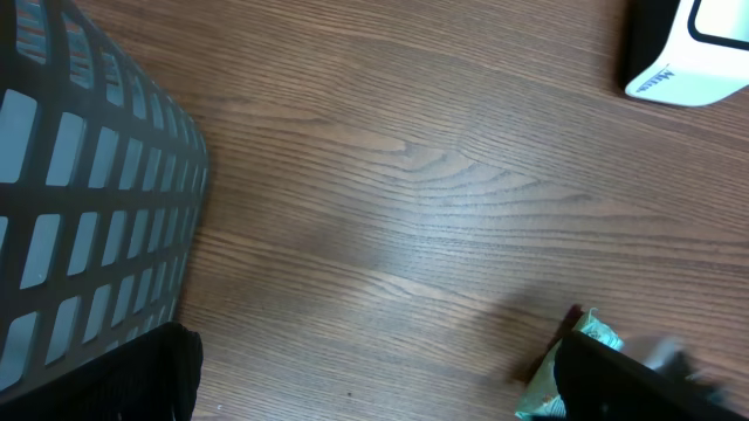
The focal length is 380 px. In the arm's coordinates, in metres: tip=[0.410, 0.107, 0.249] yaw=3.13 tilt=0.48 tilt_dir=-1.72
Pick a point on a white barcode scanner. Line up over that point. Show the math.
White barcode scanner: at (687, 63)
Where the gripper would land: (353, 254)
Offset right in the picture: about 0.267 m
Offset up in the picture: about 0.162 m
Picture right, in the arm's axes = (cos(yaw), sin(yaw)) = (cos(3.13), sin(3.13)) = (-1.000, 0.012)
Picture up, in the arm's axes = (-sin(yaw), cos(yaw)) = (-0.012, -1.000)
Move = offset right * picture right + offset up * picture up = 0.267 * (-1.000, 0.012) + 0.162 * (-0.012, -1.000) = (-0.269, -0.159) m
Target = tip + move = (0.410, 0.107) + (-0.269, -0.159) = (0.141, -0.052) m
Length of the move = sqrt((-0.269)^2 + (-0.159)^2) = 0.312 m
Already lined up (within 0.02 m)? 0.312 >= 0.02, so no
